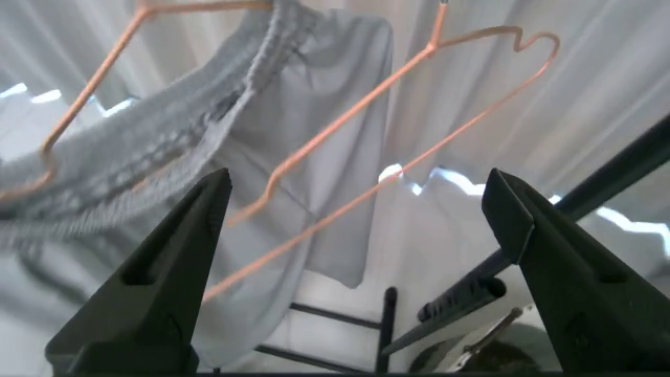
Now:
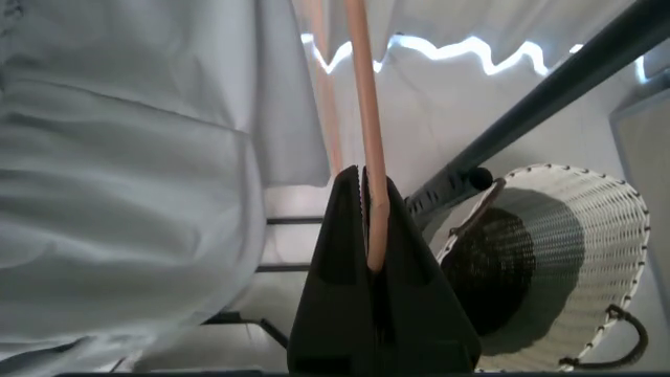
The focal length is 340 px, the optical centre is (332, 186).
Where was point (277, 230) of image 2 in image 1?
[295, 315]
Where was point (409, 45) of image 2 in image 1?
[449, 178]
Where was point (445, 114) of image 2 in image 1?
[473, 244]
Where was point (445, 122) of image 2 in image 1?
[472, 251]
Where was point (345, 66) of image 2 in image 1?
[389, 183]
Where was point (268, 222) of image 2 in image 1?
[291, 303]
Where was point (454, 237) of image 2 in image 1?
[468, 354]
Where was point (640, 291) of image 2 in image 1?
out of view
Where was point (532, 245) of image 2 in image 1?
out of view
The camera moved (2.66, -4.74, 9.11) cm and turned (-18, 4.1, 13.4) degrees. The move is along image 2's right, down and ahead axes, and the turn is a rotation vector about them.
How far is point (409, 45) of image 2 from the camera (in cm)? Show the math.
In image 1: (449, 178)
Lens distortion: small
With the camera's turn undone = (449, 178) rotated by (18, -4.1, -13.4) degrees = (412, 43)
Parallax in x = 412 − 409 = 3 px, too small to triangulate
Depth by eye ≈ 118.8 cm
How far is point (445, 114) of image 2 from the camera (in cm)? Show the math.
In image 1: (473, 244)
Lens distortion: small
With the camera's turn undone = (473, 244) rotated by (18, -4.1, -13.4) degrees = (444, 106)
Parallax in y = 106 − 114 = -8 px, too small to triangulate
Depth by eye ≈ 116.3 cm
